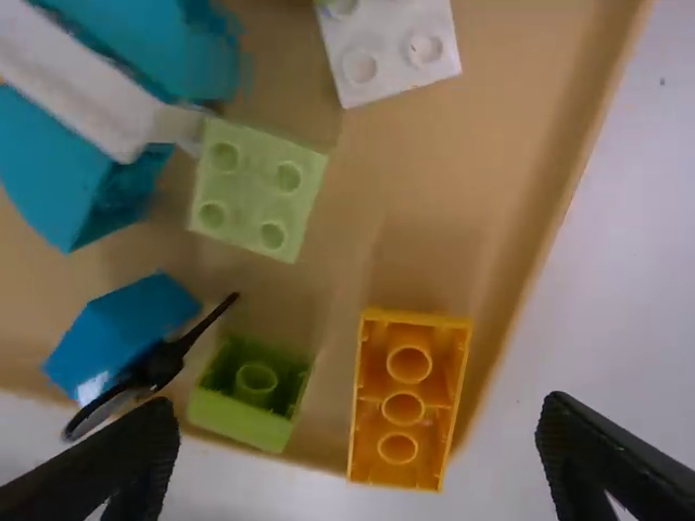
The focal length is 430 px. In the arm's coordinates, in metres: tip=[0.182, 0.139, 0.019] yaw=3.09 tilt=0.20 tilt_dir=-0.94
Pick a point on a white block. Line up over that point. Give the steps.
White block: pixel (390, 49)
Where the gripper would land: (372, 347)
Error right in the image ~ 0.004 m
Error up in the image ~ 0.081 m
Image right, in the arm's axes = (cos(yaw), sin(yaw)) = (cos(3.09), sin(3.09)) = (-0.999, 0.052)
Image up, in the arm's axes = (-sin(yaw), cos(yaw)) = (-0.052, -0.999)
Move = error right * image right + error up * image up = 0.004 * (-0.999, 0.052) + 0.081 * (-0.052, -0.999) = (-0.008, -0.081) m
New position = tip + move = (0.182, 0.139) + (-0.008, -0.081) = (0.174, 0.058) m
Length of the move = sqrt((-0.008)**2 + (-0.081)**2) = 0.081 m
Lined up already (within 0.02 m)? 0.081 >= 0.02, so no
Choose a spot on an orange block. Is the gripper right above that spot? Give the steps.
Orange block: pixel (404, 405)
Where the gripper would land: (372, 347)
Error right in the image ~ 0.010 m
Error up in the image ~ -0.020 m
Image right, in the arm's axes = (cos(yaw), sin(yaw)) = (cos(3.09), sin(3.09)) = (-0.999, 0.052)
Image up, in the arm's axes = (-sin(yaw), cos(yaw)) = (-0.052, -0.999)
Move = error right * image right + error up * image up = 0.010 * (-0.999, 0.052) + (-0.020) * (-0.052, -0.999) = (-0.009, 0.021) m
New position = tip + move = (0.182, 0.139) + (-0.009, 0.021) = (0.173, 0.160) m
Length of the move = sqrt((-0.009)**2 + 0.021**2) = 0.023 m
Lined up (within 0.02 m)? 0.023 >= 0.02, so no
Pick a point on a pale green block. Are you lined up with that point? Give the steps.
Pale green block: pixel (257, 190)
Where the gripper would land: (372, 347)
Error right in the image ~ -0.029 m
Error up in the image ~ 0.048 m
Image right, in the arm's axes = (cos(yaw), sin(yaw)) = (cos(3.09), sin(3.09)) = (-0.999, 0.052)
Image up, in the arm's axes = (-sin(yaw), cos(yaw)) = (-0.052, -0.999)
Move = error right * image right + error up * image up = -0.029 * (-0.999, 0.052) + 0.048 * (-0.052, -0.999) = (0.026, -0.049) m
New position = tip + move = (0.182, 0.139) + (0.026, -0.049) = (0.208, 0.090) m
Length of the move = sqrt(0.026**2 + (-0.049)**2) = 0.055 m
Lined up (within 0.02 m)? 0.055 >= 0.02, so no
